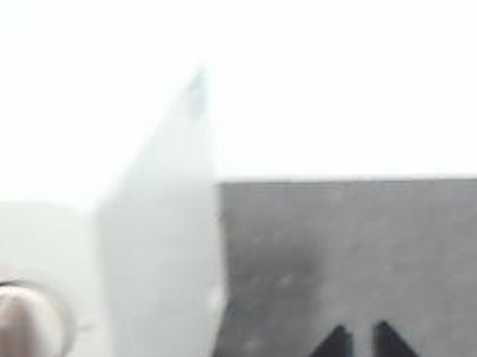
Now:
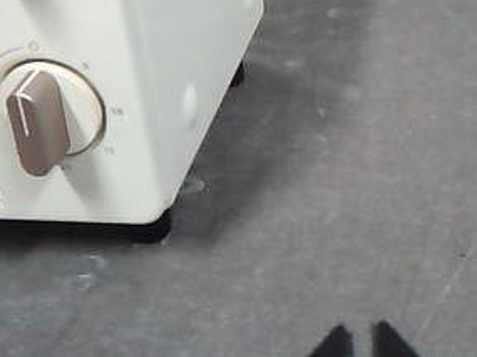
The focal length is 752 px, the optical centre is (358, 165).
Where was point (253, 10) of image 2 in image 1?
[218, 311]
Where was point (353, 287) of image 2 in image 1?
out of view
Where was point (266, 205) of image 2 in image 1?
out of view
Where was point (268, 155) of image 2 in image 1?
out of view
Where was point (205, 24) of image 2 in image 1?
out of view
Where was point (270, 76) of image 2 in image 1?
out of view
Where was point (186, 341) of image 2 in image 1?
out of view
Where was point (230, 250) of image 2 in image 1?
out of view
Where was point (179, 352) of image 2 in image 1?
out of view
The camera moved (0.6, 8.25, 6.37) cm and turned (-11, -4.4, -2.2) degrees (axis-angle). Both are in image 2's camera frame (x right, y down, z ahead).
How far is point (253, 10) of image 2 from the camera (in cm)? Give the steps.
Match in image 1: (218, 311)
Lens distortion: small
Corrected for the turn = (218, 311) rotated by (11, 4.4, 2.2) degrees = (277, 160)
Disparity in y = 160 - 10 = 150 px
Pixels from centre = 160 - 165 = -5 px
Depth = (focal length * move down - pixels from centre * move ahead) / disparity = (752 * 8.25 - (-5) * 6.37) / 150 = (6204 - (-31.85)) / 150 = 6235.85 / 150 = 41.6 cm
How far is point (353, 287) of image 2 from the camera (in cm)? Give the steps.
Match in image 1: out of view, so can't triangulate
Depth by eye ≈ 29.9 cm
